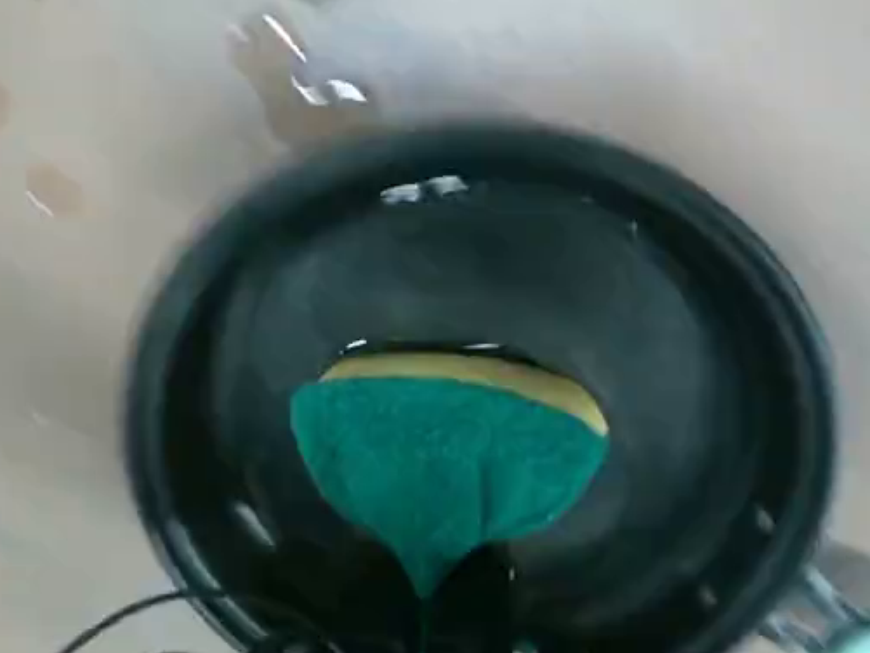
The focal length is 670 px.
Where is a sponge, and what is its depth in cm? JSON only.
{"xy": [448, 454], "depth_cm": 13.8}
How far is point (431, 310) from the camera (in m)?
0.162
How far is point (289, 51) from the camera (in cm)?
14.5
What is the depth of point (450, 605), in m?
0.119
